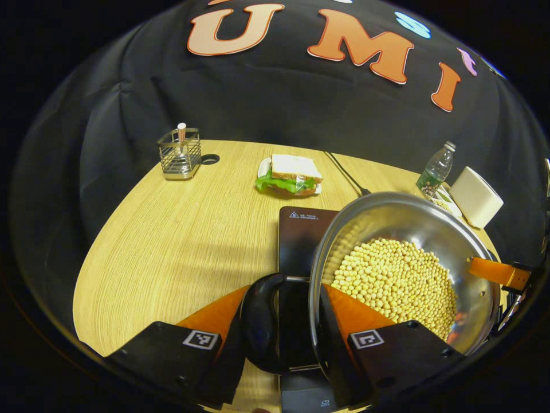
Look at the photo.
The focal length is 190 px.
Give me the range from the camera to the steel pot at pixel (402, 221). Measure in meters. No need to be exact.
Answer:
Close to 0.19 m.
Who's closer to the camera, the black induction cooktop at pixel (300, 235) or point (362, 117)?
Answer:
Closer: the black induction cooktop at pixel (300, 235)
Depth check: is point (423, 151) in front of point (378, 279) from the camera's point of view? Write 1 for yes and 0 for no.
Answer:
0
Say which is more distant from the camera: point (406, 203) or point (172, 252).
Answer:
Point (172, 252) lies farther out.
